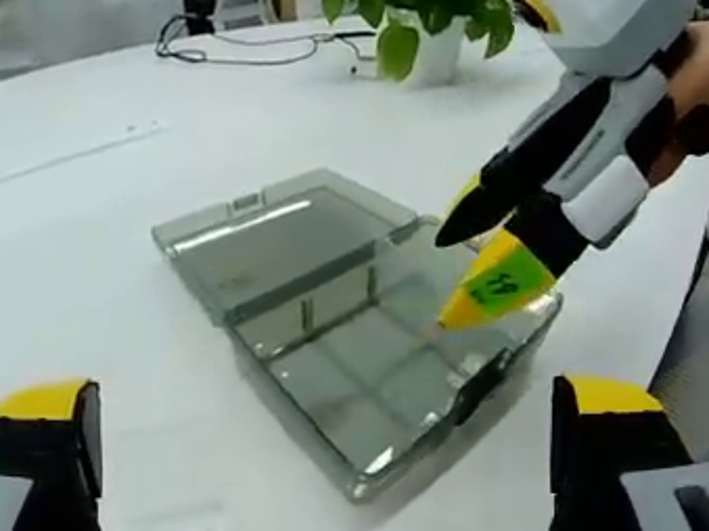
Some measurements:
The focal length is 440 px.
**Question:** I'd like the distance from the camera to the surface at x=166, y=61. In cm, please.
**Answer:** 79

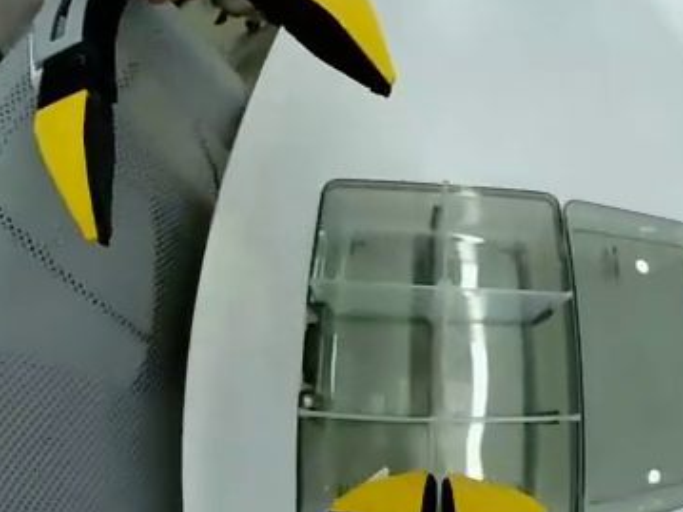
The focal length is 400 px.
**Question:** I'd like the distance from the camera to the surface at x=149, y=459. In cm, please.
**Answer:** 21

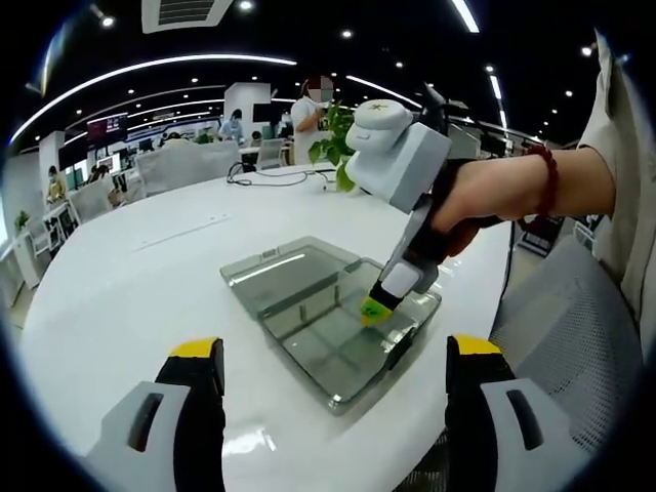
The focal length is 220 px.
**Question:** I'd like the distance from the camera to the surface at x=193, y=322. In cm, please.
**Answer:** 22

